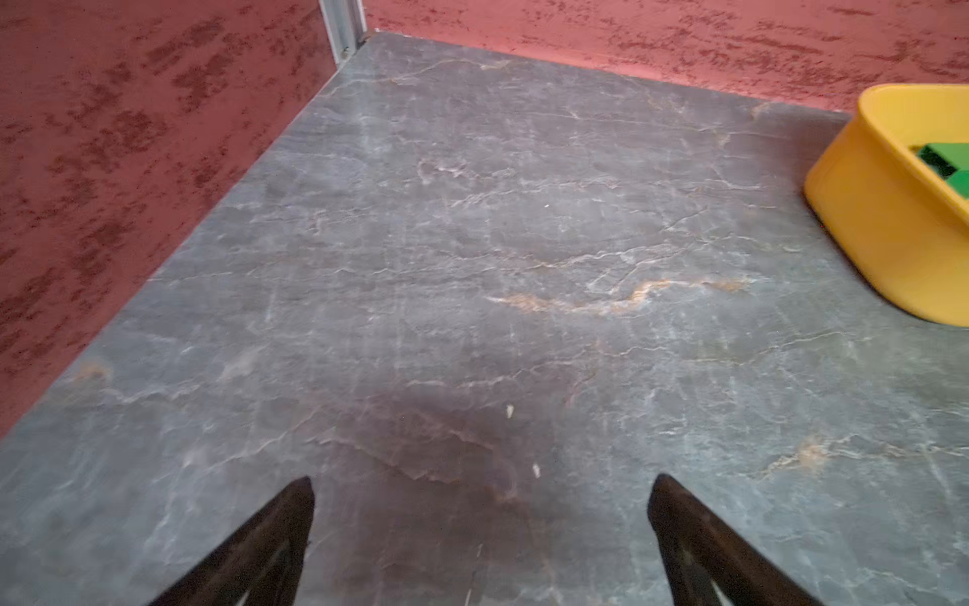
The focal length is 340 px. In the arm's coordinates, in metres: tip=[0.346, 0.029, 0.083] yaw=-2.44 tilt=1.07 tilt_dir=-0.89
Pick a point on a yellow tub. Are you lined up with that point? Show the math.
Yellow tub: pixel (871, 210)
Where the gripper would land, going straight down: (471, 519)
Error right in the picture ≈ 0.259 m
Error up in the picture ≈ 0.157 m
Picture right, in the arm's axes = (cos(yaw), sin(yaw)) = (cos(-2.44), sin(-2.44)) = (-0.764, -0.645)
Picture up, in the arm's axes = (-sin(yaw), cos(yaw)) = (0.645, -0.764)
Move = error right * picture right + error up * picture up = 0.259 * (-0.764, -0.645) + 0.157 * (0.645, -0.764) = (-0.097, -0.287) m
New position = tip + move = (0.346, 0.029) + (-0.097, -0.287) = (0.249, -0.258) m
Distance to move = sqrt((-0.097)^2 + (-0.287)^2) = 0.303 m
Lined up (within 0.02 m)? 0.303 >= 0.02, so no
